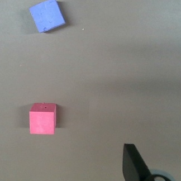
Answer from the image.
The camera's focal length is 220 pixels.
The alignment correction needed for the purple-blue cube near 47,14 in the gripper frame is 4.6 centimetres left and 16.4 centimetres up.
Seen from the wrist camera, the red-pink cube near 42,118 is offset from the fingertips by 6.4 centimetres left.
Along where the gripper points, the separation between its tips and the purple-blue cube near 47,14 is 32.6 centimetres.
